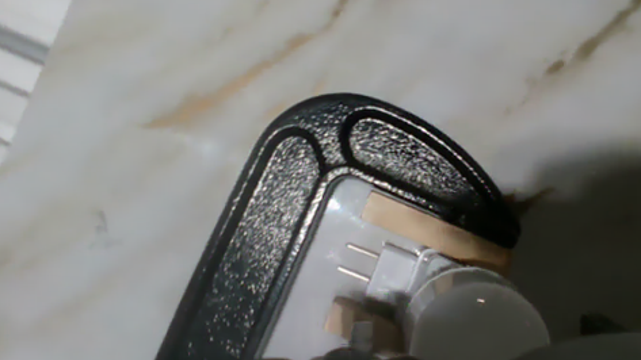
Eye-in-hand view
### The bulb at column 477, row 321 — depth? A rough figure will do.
0.21 metres

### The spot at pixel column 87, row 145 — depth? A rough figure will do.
0.33 metres

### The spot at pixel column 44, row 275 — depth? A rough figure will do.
0.33 metres

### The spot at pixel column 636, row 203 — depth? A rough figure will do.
0.31 metres

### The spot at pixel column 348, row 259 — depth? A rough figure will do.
0.32 metres

